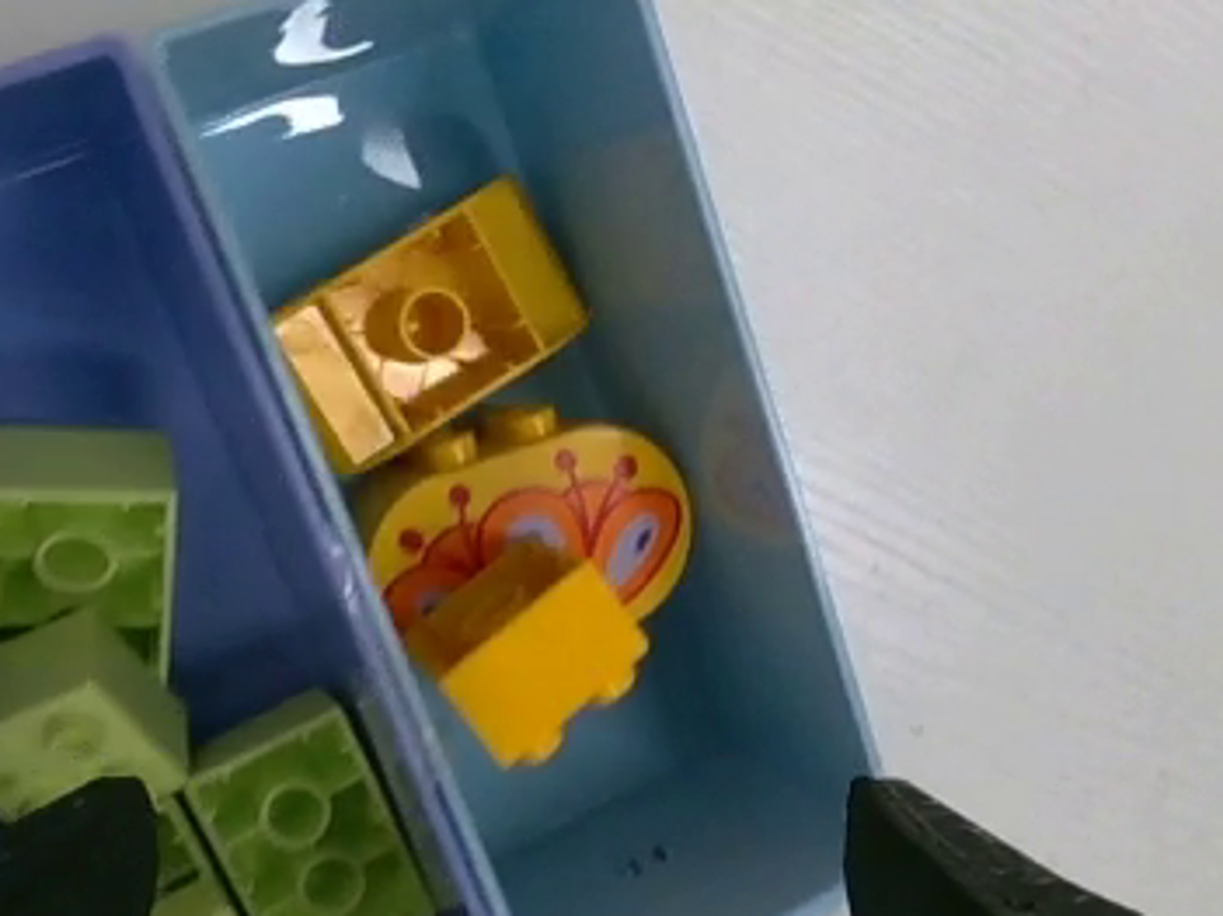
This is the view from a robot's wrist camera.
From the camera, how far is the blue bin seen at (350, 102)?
Approximately 25.6 cm.
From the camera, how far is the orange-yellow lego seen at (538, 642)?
Approximately 22.0 cm.
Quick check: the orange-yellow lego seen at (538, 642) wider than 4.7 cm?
No.
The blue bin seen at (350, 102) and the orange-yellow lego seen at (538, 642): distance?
Looks like 11.4 cm.
